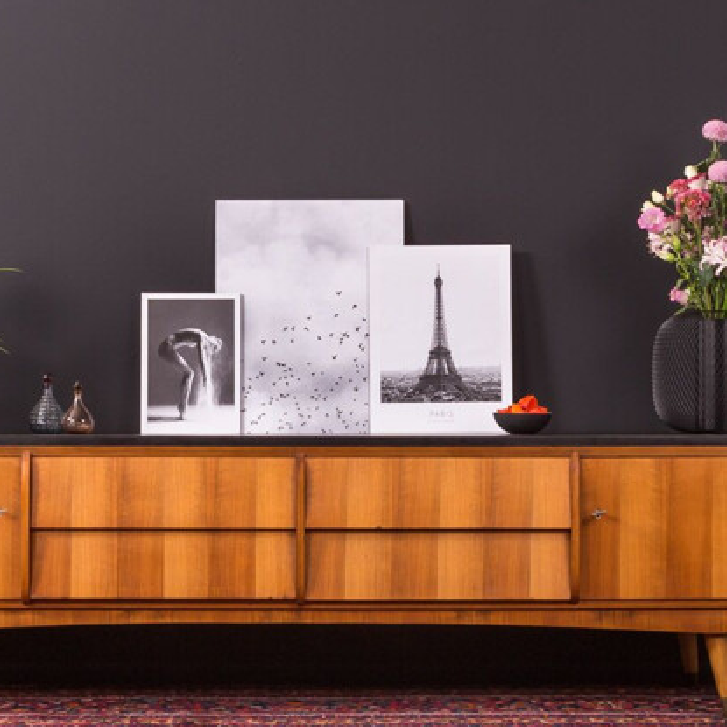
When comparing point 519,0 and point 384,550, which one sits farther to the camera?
point 519,0

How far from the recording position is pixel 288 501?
3.23m

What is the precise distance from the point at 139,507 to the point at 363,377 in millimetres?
867

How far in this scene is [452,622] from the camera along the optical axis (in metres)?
3.22

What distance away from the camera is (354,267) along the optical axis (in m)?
3.81

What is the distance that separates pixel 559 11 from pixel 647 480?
1508 mm

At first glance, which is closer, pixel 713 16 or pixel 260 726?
pixel 260 726

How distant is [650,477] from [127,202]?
67.7 inches

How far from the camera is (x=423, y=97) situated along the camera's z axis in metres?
3.91

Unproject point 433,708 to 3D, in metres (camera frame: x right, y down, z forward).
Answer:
(0.19, 0.92, 3.37)

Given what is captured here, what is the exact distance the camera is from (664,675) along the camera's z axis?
3762 mm

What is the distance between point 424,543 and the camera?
323 centimetres

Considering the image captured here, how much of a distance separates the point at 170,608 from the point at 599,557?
3.59ft

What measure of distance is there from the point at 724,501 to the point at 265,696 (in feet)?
4.43

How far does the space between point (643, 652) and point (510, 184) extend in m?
1.44

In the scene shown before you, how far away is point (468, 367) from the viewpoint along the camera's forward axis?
12.5ft

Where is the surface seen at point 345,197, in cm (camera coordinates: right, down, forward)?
(-5, -49, 386)

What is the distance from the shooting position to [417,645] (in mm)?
3745

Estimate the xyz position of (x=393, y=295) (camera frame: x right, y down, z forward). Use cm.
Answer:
(9, -20, 380)

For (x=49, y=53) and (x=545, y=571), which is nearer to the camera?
(x=545, y=571)

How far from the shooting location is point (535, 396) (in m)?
3.83
